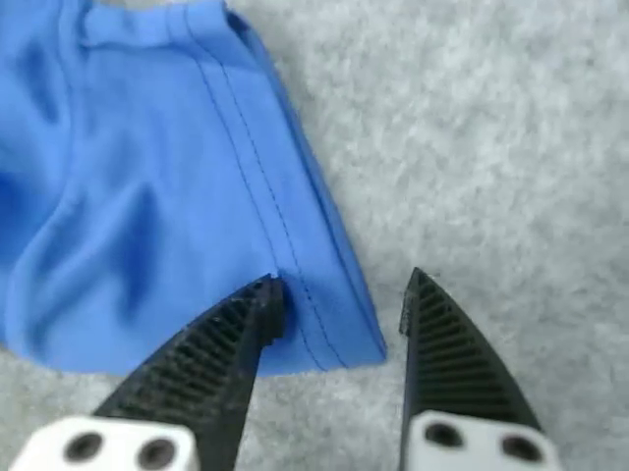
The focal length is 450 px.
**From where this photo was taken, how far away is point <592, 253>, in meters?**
0.111 m.

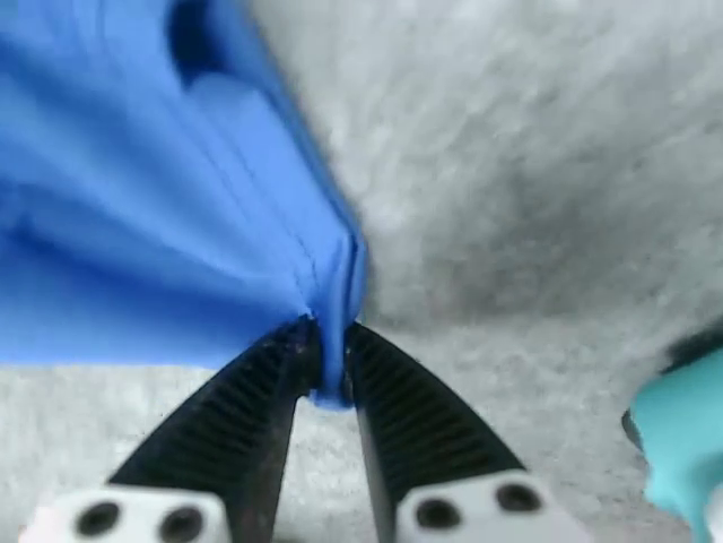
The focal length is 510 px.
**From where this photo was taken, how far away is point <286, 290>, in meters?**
0.126 m.

